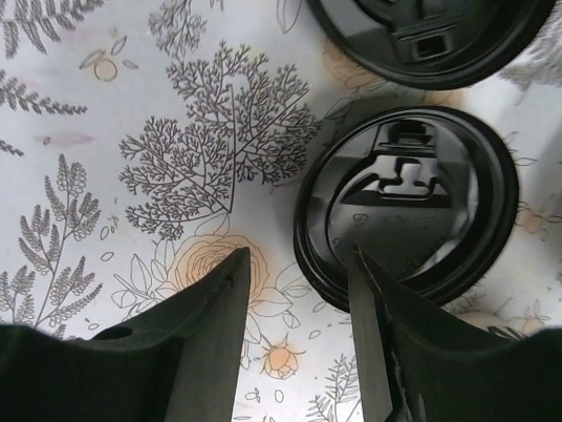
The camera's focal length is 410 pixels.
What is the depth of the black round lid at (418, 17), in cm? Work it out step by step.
Real size ~ 7.6 cm
Edges: (317, 17), (545, 17)
Size in the image = 545 - 317 = 228 px
Depth = focal length * real size / size in the image = 410 * 7.6 / 228 = 13.7 cm
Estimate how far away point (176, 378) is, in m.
0.06
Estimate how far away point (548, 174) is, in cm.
18.5
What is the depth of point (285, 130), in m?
0.16
